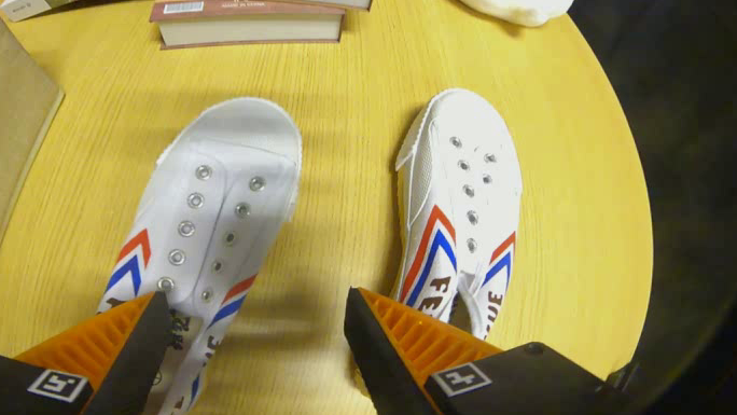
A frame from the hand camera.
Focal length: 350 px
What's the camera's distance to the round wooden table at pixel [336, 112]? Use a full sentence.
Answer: The round wooden table at pixel [336, 112] has a depth from the camera of 267 millimetres.
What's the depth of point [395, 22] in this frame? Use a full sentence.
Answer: The range from the camera to point [395, 22] is 323 millimetres.
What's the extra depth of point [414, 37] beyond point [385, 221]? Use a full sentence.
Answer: The depth gap between point [385, 221] and the farther point [414, 37] is 74 millimetres.
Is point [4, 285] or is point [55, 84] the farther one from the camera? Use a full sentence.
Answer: Of point [4, 285] and point [55, 84], the camera is farther from point [55, 84].
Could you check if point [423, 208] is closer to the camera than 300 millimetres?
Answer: yes
